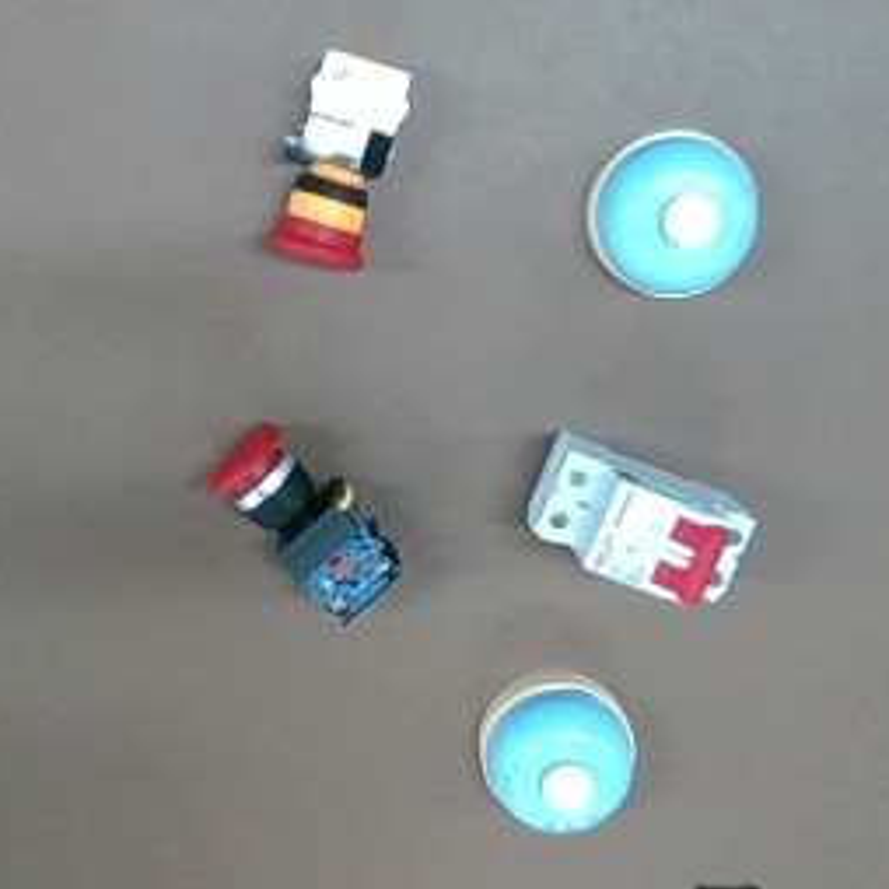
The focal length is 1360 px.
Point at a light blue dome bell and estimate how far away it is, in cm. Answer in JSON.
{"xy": [673, 208], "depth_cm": 49.0}
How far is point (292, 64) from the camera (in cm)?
51.6
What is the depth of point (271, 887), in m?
0.59
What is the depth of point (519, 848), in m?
0.59
